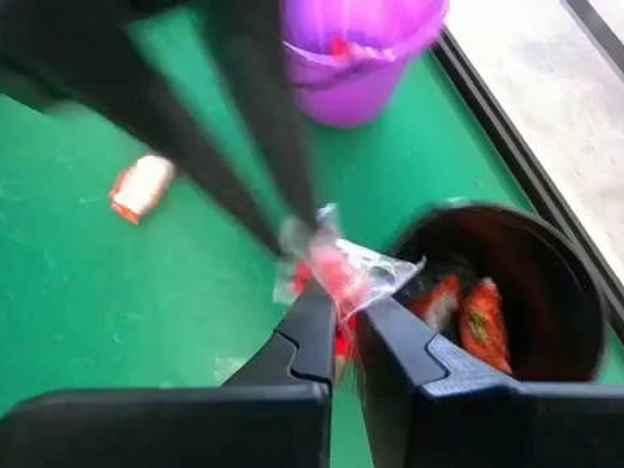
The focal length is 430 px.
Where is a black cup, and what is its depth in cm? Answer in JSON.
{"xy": [515, 248], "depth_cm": 32.1}
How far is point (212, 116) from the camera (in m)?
0.456
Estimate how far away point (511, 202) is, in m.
0.416
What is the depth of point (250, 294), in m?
0.392
